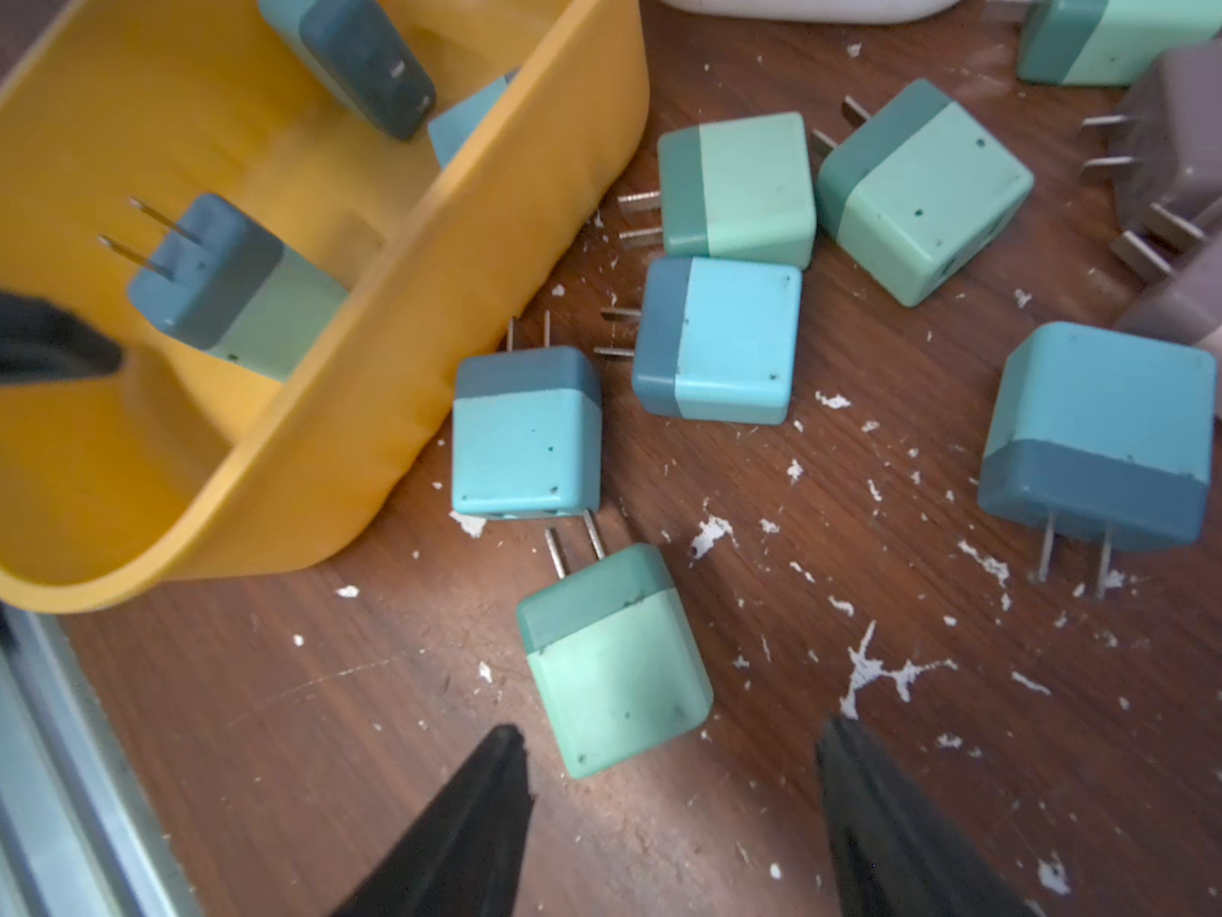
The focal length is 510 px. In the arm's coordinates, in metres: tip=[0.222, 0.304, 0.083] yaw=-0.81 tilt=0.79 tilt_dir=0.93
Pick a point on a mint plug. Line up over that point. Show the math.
Mint plug: pixel (616, 659)
Going straight down, the gripper lands at: (684, 722)
Gap right in the image ≈ -0.018 m
Gap up in the image ≈ 0.014 m
Image right, in the arm's axes = (cos(yaw), sin(yaw)) = (cos(-0.81), sin(-0.81)) = (0.689, -0.724)
Image up, in the arm's axes = (-sin(yaw), cos(yaw)) = (0.724, 0.689)
Move = gap right × image right + gap up × image up = -0.018 × (0.689, -0.724) + 0.014 × (0.724, 0.689) = (-0.002, 0.023) m
Target = tip + move = (0.222, 0.304) + (-0.002, 0.023) = (0.220, 0.327) m
Distance to move = √((-0.002)² + 0.023²) = 0.023 m
Lined up to begin with (within 0.02 m)? 0.023 ≥ 0.02, so no
